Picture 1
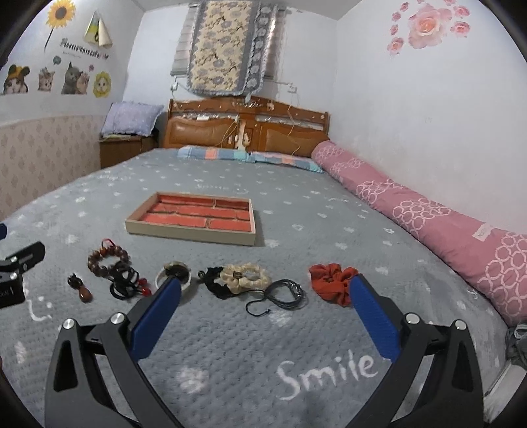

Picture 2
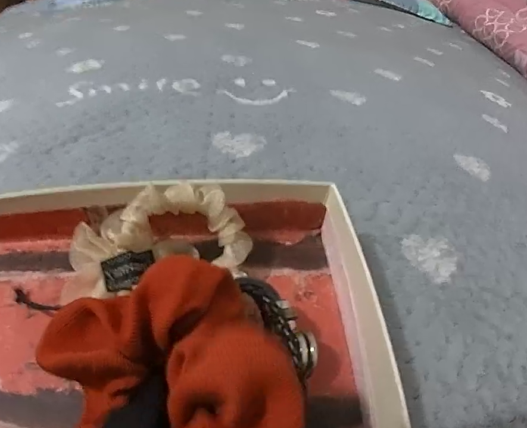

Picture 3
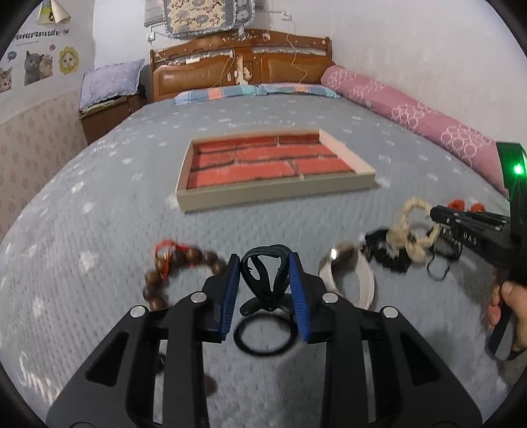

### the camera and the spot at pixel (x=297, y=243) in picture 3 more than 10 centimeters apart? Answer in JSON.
{"estimate": true}

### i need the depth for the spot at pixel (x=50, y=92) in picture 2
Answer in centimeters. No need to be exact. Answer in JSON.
{"estimate_cm": 36}

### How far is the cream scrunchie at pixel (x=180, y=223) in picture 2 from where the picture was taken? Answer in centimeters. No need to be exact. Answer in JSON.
{"estimate_cm": 18}

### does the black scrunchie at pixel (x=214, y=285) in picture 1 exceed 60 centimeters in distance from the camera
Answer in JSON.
{"estimate": false}

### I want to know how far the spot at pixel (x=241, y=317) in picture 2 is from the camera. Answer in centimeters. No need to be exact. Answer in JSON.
{"estimate_cm": 11}

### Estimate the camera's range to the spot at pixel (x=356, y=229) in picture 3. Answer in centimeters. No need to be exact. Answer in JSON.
{"estimate_cm": 26}

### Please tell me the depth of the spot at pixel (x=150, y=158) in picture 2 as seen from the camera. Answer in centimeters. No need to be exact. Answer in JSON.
{"estimate_cm": 25}

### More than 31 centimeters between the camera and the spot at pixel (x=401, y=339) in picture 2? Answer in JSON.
{"estimate": false}

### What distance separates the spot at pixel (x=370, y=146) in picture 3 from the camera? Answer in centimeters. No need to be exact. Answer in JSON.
{"estimate_cm": 51}

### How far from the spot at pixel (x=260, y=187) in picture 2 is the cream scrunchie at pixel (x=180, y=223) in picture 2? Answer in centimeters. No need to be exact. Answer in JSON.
{"estimate_cm": 4}

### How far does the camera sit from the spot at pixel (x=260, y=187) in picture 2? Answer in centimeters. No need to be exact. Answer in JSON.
{"estimate_cm": 18}

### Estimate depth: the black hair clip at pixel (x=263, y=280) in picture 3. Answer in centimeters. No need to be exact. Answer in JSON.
{"estimate_cm": 12}

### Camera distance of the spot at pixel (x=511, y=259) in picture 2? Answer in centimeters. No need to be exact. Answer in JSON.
{"estimate_cm": 21}

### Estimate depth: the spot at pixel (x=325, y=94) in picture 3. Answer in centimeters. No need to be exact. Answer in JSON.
{"estimate_cm": 137}

